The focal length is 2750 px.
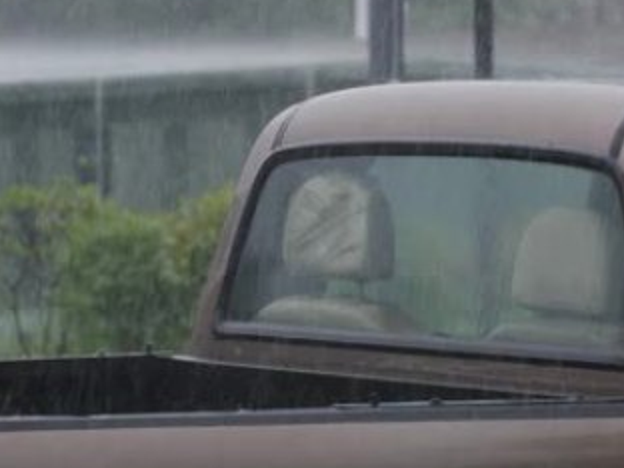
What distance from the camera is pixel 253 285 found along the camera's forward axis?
6034mm

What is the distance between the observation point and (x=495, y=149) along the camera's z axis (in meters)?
5.50

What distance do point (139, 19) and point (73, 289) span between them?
28.1m

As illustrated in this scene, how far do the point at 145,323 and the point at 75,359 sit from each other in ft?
40.1

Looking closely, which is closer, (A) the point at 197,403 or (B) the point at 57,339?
(A) the point at 197,403

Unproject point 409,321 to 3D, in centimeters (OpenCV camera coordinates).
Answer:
(20, 18, 566)

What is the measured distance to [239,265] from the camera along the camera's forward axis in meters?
6.05

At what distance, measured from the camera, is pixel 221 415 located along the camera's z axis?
14.1ft

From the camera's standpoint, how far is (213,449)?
4247 millimetres

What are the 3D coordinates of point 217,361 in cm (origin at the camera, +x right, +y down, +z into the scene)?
(-21, 28, 598)

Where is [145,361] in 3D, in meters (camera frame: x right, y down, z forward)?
(-0.37, 0.28, 6.08)

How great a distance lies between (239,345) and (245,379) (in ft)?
0.37

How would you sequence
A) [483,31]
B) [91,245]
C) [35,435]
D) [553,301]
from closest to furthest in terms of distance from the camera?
1. [35,435]
2. [553,301]
3. [483,31]
4. [91,245]

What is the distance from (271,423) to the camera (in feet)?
14.1

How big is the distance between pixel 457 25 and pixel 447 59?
10.1 meters

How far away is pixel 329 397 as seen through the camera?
5710mm

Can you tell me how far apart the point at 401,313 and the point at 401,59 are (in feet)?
21.8

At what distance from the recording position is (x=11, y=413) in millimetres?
5947

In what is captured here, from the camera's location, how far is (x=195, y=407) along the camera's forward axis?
5.98 m

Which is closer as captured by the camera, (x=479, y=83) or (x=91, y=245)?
(x=479, y=83)

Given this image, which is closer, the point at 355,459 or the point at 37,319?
the point at 355,459

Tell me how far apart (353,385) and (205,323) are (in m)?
0.51

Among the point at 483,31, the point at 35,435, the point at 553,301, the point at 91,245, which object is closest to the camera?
the point at 35,435
